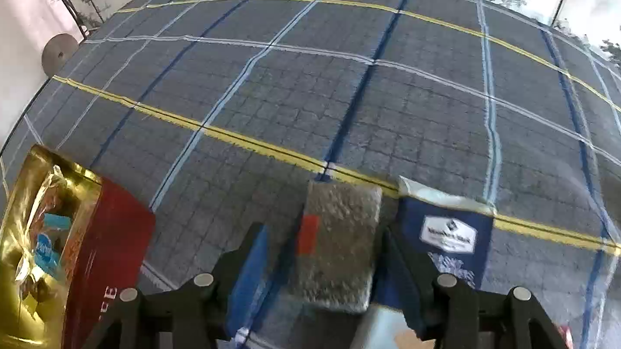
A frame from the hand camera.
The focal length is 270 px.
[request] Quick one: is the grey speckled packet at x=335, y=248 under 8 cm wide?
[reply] yes
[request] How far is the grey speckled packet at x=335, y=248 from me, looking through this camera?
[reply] Approximately 4.4 in.
